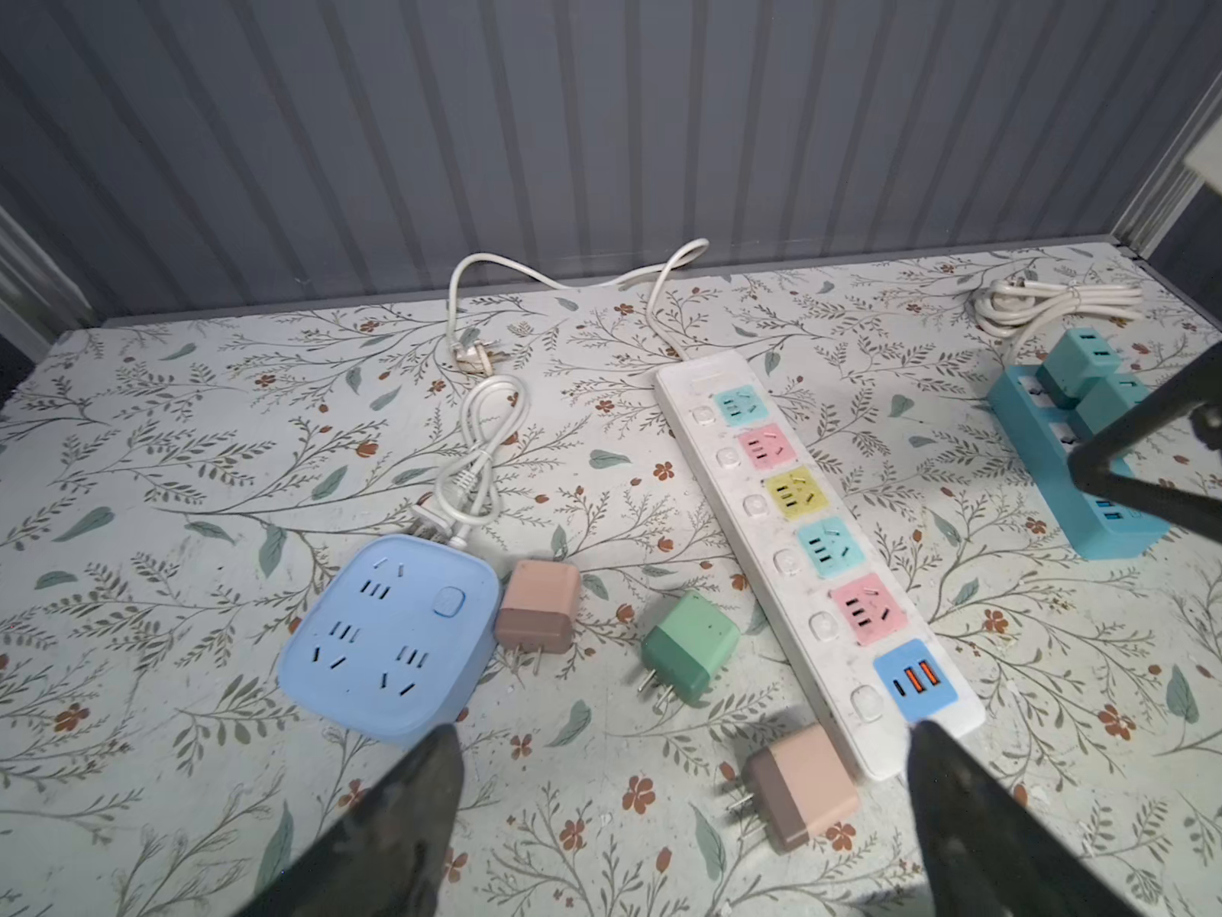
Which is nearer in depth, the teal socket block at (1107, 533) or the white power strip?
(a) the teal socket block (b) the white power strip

b

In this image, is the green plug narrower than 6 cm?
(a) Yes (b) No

a

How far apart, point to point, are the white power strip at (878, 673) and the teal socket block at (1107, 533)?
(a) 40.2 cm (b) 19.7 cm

b

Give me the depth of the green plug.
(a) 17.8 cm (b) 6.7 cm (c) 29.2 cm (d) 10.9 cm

c

